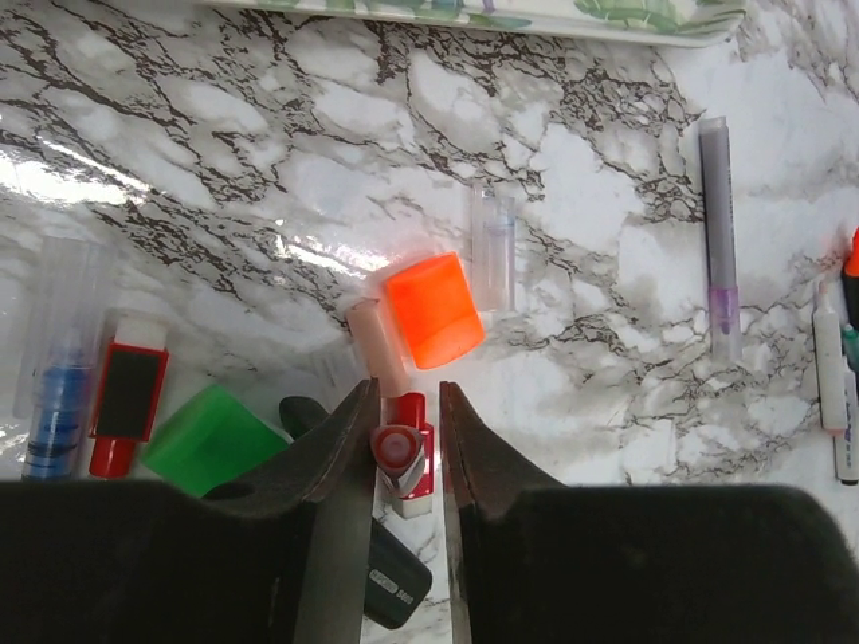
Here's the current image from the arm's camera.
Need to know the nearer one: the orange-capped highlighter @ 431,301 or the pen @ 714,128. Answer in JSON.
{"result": "orange-capped highlighter"}
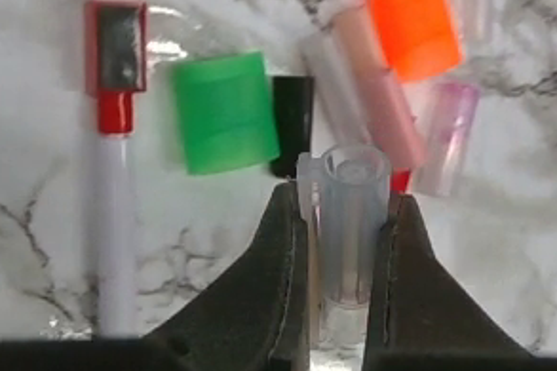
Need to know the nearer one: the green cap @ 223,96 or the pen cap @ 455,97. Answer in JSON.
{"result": "green cap"}
